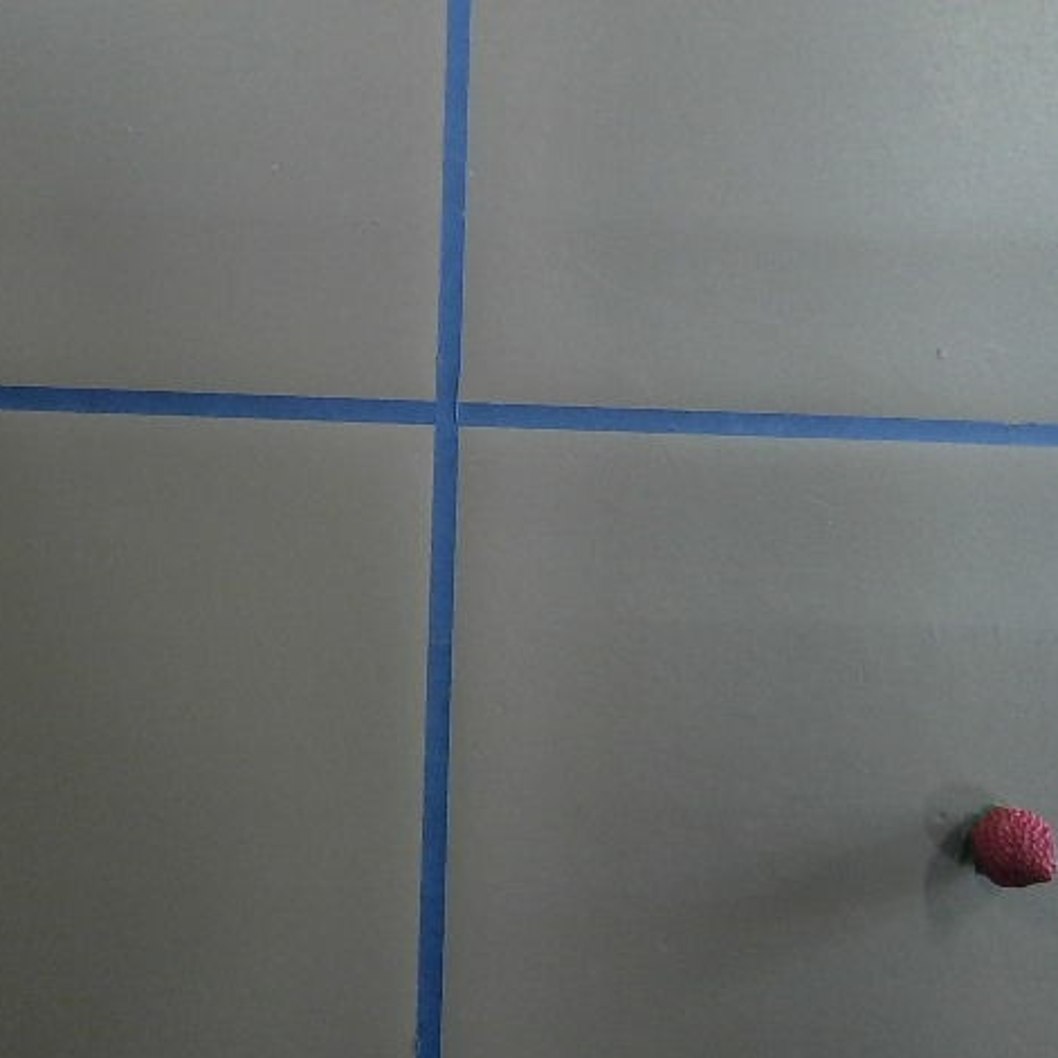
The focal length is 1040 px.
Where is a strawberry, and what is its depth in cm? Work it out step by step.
Position in the image: (1011, 841)
Endpoints: (1013, 807), (1013, 886)
Apparent span = 886 − 807 = 79 px
Real span ≈ 3.0 cm
Depth = focal length × real span / apparent span = 1040 × 3.0 / 79 = 39.5 cm
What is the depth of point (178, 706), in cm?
41.9
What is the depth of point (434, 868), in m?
0.418
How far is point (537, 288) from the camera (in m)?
0.434
